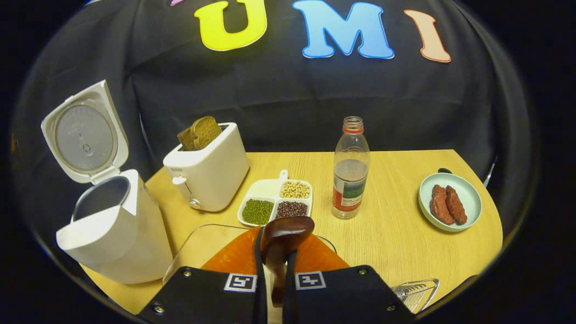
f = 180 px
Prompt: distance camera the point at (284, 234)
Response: ~9.3 cm

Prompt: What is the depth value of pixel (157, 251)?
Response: ~20.5 cm

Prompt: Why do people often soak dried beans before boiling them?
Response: So they cook faster

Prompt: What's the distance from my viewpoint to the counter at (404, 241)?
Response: ~25.2 cm

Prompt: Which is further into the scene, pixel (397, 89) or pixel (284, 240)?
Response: pixel (397, 89)

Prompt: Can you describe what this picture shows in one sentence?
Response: A wide-angle view from a gripper shows a light wooden table with an open white appliance, a toaster holding bread, a divided dish of beans and grains, a clear bottle and a pale green bowl of reddish-brown food, with a black cloth behind.

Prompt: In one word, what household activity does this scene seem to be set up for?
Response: Cooking

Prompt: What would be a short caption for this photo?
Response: Robot gripper above a kitchen-style table

